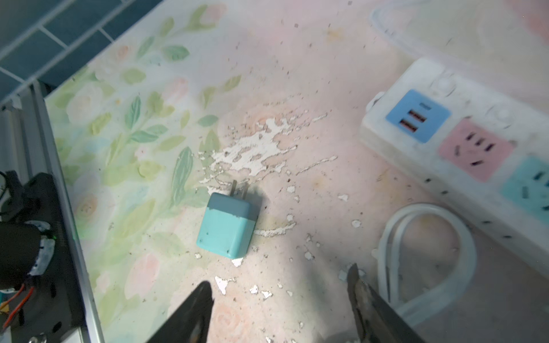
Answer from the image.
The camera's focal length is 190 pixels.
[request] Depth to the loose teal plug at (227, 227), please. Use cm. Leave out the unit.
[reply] 16.0
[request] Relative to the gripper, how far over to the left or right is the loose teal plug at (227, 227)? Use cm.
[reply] left by 4.2
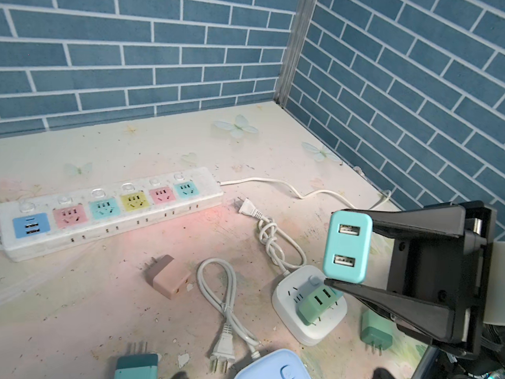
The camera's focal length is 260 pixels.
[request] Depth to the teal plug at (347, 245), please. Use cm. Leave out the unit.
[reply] 16.6
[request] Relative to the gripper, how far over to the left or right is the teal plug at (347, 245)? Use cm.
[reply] right by 4.2
